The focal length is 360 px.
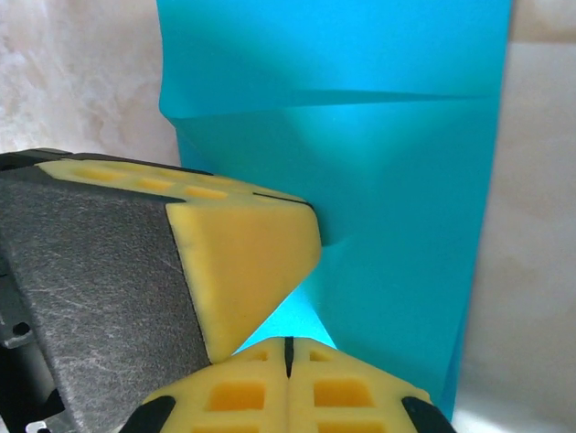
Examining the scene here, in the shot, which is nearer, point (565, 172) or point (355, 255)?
point (565, 172)

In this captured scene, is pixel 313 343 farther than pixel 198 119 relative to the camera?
No

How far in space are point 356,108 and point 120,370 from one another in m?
0.075

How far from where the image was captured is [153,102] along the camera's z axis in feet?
0.424

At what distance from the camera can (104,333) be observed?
7.0 cm

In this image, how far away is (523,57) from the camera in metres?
0.060

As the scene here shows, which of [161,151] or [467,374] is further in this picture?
[161,151]

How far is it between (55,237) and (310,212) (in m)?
0.055

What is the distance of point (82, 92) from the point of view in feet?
0.526

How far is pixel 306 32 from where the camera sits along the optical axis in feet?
0.273

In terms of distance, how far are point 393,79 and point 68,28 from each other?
149mm

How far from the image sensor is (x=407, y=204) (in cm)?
8.0

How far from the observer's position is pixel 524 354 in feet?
0.241

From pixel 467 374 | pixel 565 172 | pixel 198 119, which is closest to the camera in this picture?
pixel 565 172

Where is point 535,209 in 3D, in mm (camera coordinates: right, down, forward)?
(45, -1, 65)

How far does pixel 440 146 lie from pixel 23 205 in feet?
0.258

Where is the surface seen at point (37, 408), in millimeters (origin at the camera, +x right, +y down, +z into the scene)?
(-60, 46, 85)

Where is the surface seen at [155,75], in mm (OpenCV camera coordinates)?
(-46, -49, 124)

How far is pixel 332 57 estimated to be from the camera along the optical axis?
0.081 metres

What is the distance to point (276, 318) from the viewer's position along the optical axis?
120 mm

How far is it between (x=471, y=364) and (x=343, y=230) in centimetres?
4.3

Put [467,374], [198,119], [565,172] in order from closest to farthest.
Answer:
[565,172], [467,374], [198,119]
